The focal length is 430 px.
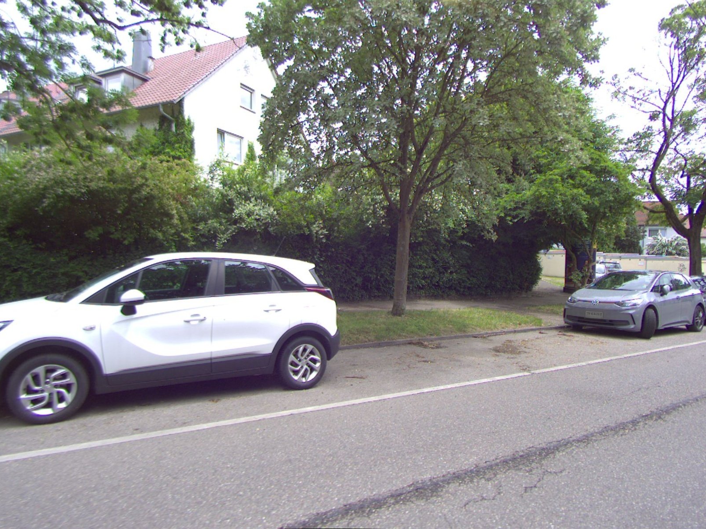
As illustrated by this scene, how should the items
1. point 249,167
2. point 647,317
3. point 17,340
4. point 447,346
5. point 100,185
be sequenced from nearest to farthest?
point 17,340
point 447,346
point 100,185
point 647,317
point 249,167

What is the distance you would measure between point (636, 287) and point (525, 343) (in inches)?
149

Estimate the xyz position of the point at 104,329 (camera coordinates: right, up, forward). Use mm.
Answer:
(-2374, -599, 4048)

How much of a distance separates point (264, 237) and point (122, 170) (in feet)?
13.5

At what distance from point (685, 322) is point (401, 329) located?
823 cm

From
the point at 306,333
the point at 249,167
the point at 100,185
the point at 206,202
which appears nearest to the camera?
the point at 306,333

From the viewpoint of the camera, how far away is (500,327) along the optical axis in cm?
1033

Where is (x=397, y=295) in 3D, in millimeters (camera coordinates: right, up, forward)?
(1009, -691, 10021)

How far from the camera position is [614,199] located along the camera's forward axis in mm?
15299

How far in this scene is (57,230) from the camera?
32.1 ft

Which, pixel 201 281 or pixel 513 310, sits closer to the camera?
pixel 201 281

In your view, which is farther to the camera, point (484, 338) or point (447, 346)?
point (484, 338)

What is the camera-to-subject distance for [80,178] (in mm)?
9080

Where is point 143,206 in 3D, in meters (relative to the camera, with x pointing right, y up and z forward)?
(-5.09, 1.37, 10.34)

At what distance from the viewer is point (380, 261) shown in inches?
559

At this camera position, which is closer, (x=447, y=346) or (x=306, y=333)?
(x=306, y=333)

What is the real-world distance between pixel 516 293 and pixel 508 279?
2.65ft

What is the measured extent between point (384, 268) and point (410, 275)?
1.24m

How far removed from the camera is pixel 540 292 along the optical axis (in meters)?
20.3

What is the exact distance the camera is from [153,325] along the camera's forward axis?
14.1 ft

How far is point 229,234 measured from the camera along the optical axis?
12.0 metres

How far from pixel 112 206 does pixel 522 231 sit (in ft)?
48.8

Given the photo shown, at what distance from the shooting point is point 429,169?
10309mm
